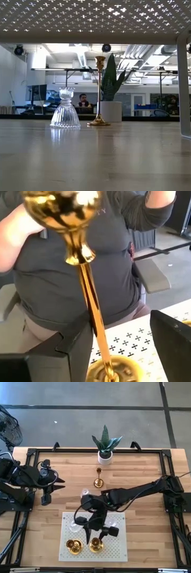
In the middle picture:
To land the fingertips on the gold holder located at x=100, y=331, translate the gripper 16 millimetres to the left, 3 millimetres down and 12 millimetres back.
